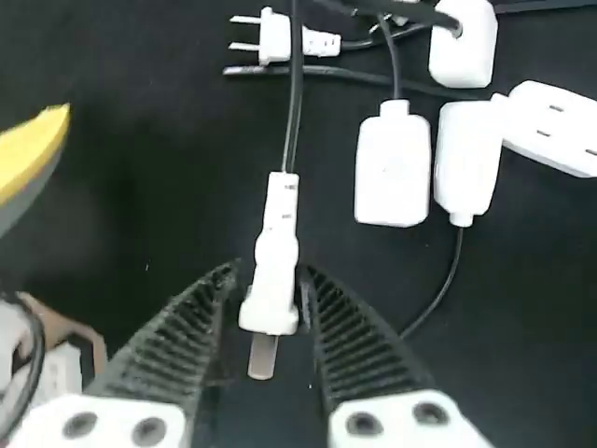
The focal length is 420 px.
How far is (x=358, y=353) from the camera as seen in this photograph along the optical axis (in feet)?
0.304

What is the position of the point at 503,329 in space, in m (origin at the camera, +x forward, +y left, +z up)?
(0.220, -0.109, -0.058)

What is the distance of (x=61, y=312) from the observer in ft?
0.800

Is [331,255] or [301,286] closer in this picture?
[301,286]

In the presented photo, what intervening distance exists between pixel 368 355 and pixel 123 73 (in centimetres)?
19.7

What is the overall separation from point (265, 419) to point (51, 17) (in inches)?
9.66

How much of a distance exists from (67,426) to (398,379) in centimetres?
6.2

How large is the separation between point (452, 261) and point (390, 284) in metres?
0.033

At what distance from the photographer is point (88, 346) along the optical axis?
0.244m

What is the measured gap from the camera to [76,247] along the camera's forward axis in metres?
0.238

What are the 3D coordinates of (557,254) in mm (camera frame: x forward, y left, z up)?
(213, -132, -18)

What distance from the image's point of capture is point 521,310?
0.218 meters

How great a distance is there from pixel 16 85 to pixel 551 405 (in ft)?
1.089

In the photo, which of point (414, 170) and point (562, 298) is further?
point (562, 298)

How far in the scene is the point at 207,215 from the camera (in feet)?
0.748

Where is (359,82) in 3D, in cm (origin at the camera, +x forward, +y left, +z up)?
(21.1, -3.3, 6.7)

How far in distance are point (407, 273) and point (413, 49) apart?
0.112 m

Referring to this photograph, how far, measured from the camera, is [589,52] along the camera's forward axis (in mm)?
199

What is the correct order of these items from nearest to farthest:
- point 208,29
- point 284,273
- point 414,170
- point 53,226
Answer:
point 284,273
point 414,170
point 208,29
point 53,226

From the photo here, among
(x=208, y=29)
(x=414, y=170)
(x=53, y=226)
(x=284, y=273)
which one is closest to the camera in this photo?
(x=284, y=273)

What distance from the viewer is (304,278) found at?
125 mm

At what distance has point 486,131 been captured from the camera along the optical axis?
0.595ft

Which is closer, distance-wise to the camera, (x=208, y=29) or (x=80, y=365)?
(x=208, y=29)
